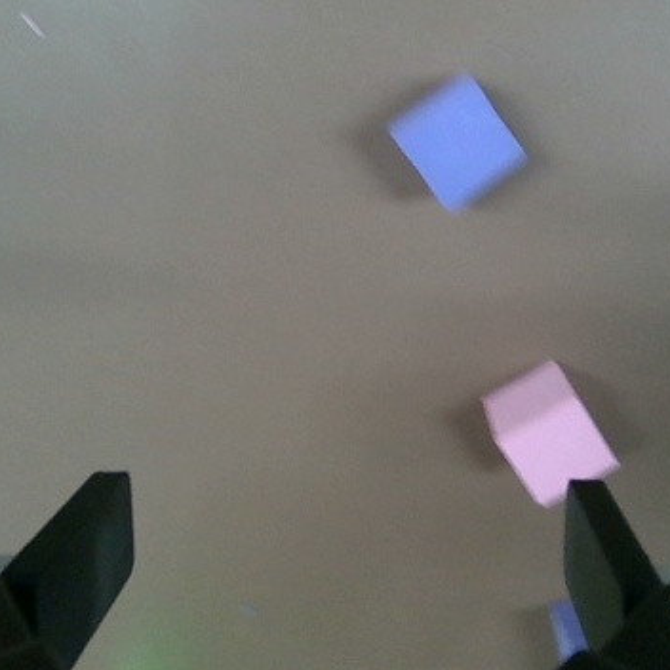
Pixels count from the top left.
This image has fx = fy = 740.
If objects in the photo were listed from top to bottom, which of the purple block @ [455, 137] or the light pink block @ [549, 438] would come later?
The light pink block.

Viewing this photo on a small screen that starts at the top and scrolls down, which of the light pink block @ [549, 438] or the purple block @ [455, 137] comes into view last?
The light pink block.

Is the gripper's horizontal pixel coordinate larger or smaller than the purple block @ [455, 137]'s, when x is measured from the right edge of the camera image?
Larger.

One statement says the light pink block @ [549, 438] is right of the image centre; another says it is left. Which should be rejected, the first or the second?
The second.

